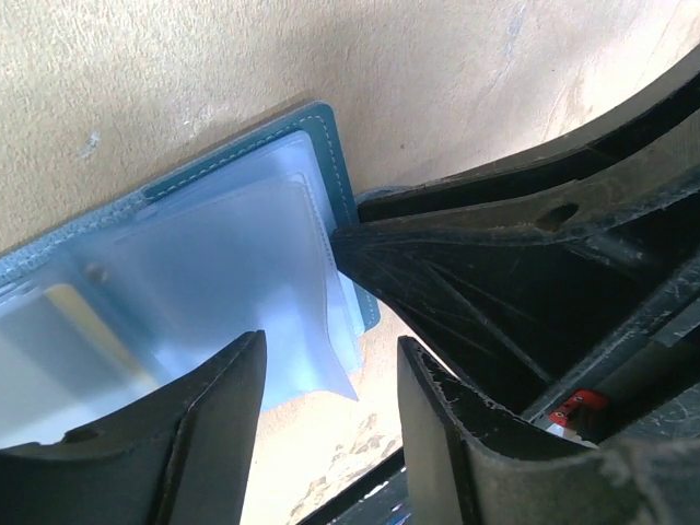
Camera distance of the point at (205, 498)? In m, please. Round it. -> roughly 0.09 m
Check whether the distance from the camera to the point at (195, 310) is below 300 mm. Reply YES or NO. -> YES
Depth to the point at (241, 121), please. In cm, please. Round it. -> roughly 13 cm
